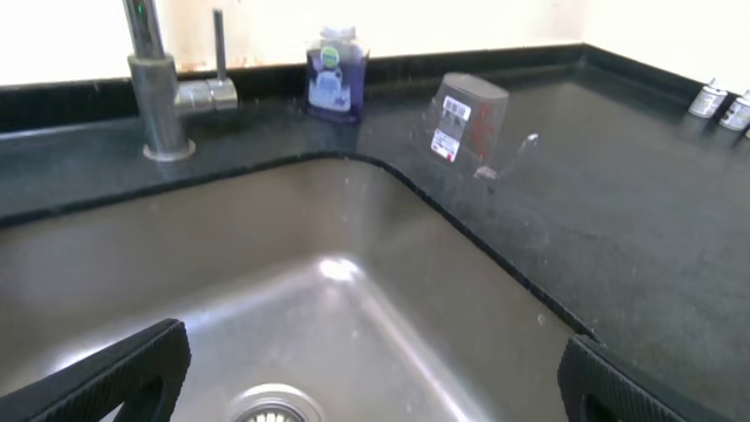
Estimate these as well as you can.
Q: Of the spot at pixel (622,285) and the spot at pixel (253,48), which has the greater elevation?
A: the spot at pixel (253,48)
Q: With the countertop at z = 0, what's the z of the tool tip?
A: around 138 millimetres
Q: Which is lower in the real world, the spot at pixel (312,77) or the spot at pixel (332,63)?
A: the spot at pixel (312,77)
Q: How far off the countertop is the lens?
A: around 226 millimetres
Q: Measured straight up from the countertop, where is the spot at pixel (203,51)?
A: around 62 millimetres
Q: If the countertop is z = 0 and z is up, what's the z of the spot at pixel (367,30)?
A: around 78 millimetres
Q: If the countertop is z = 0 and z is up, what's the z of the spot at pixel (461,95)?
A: around 72 millimetres
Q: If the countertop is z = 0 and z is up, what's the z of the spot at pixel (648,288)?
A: around 0 millimetres
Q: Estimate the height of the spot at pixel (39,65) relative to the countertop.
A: around 60 millimetres
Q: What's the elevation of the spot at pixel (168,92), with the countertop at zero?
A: around 67 millimetres
